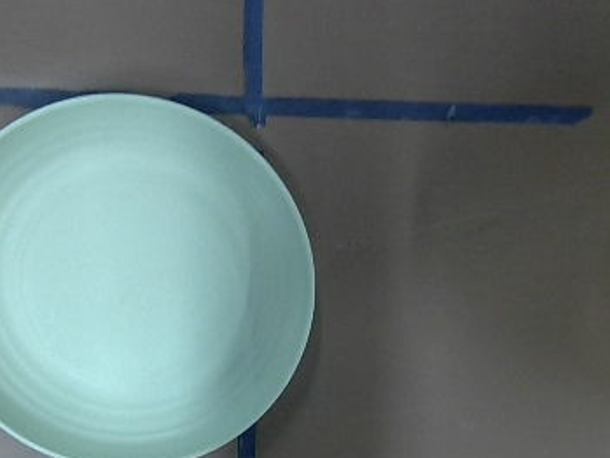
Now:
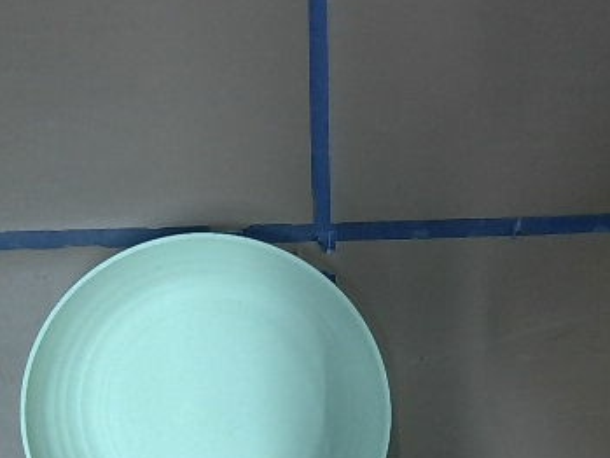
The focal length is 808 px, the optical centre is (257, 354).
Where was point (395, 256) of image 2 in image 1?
[326, 133]
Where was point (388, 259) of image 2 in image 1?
[319, 137]
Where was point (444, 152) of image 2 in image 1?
[382, 26]
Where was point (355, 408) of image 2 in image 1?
[278, 289]
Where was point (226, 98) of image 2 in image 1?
out of view
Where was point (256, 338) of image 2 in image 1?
[179, 212]
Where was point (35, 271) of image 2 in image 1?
out of view
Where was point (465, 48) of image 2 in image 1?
out of view
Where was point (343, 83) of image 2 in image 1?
out of view
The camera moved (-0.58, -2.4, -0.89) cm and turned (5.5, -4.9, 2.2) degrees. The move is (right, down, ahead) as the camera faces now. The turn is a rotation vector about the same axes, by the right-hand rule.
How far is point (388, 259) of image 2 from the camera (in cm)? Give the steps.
In image 1: (319, 137)
Lens distortion: small
With the camera's turn undone = (319, 137) rotated by (-5.5, 4.9, -2.2) degrees = (380, 213)
Shift in y = 213 - 259 = -46 px
Pixels from centre = 213 - 354 = -141 px
Depth = (focal length * move down - pixels from centre * move ahead) / shift = (808 * (-2.4) - (-141) * (-0.89)) / (-46) = (-1939.2 - 125.49) / (-46) = -2064.69 / (-46) = 44.9 cm
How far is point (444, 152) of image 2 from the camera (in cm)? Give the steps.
In image 1: (382, 26)
Lens distortion: small
With the camera's turn undone = (382, 26) rotated by (-5.5, 4.9, -2.2) degrees = (437, 103)
Shift in y = 103 - 152 = -49 px
Pixels from centre = 103 - 354 = -251 px
Depth = (focal length * move down - pixels from centre * move ahead) / shift = (808 * (-2.4) - (-251) * (-0.89)) / (-49) = (-1939.2 - 223.39) / (-49) = -2162.59 / (-49) = 44.1 cm
